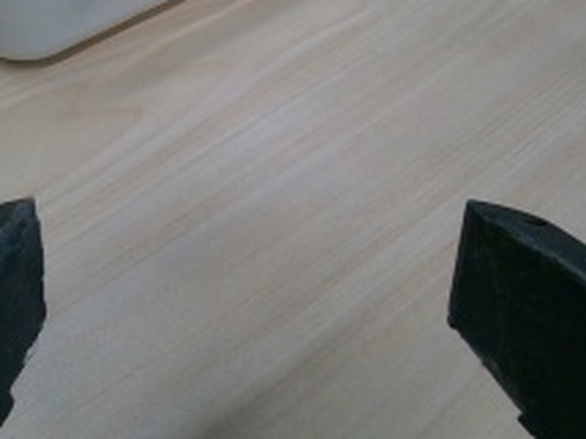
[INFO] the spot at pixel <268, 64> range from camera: 0.223 metres
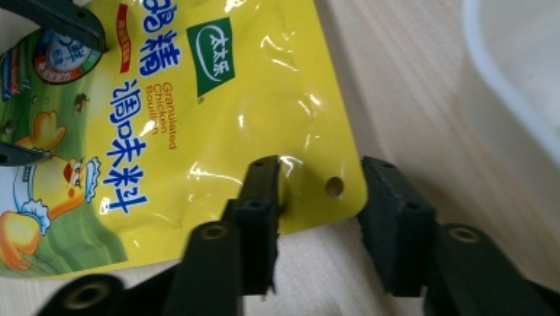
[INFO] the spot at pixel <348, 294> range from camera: 0.111 metres
